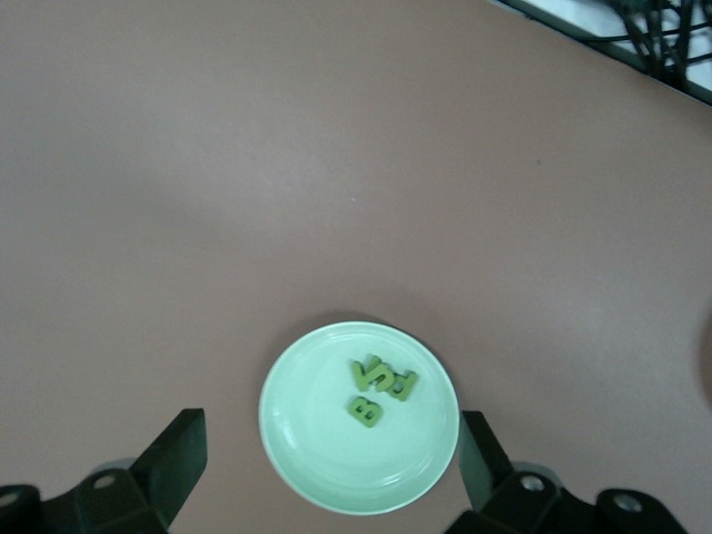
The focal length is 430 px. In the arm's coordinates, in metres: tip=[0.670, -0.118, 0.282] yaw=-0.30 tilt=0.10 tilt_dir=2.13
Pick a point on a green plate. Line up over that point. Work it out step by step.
Green plate: at (352, 467)
Going straight down, the gripper lands at: (369, 327)
Gap right in the picture: about -0.024 m
Gap up in the picture: about -0.154 m
Picture right, in the arm's axes = (cos(yaw), sin(yaw)) = (cos(-0.30), sin(-0.30)) = (0.955, -0.296)
Picture up, in the arm's axes = (-sin(yaw), cos(yaw)) = (0.296, 0.955)
Move = gap right * picture right + gap up * picture up = -0.024 * (0.955, -0.296) + (-0.154) * (0.296, 0.955) = (-0.069, -0.140) m
Target = tip + move = (0.670, -0.118) + (-0.069, -0.140) = (0.601, -0.258) m
Length of the move = sqrt((-0.069)^2 + (-0.140)^2) = 0.156 m
Lined up already (within 0.02 m)? 0.156 >= 0.02, so no
